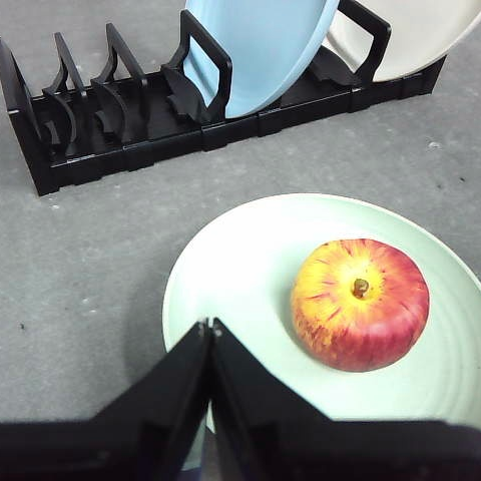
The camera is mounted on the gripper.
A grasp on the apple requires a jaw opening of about 73 mm.
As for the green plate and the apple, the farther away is the green plate.
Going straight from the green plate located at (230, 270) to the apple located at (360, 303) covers 97 mm.
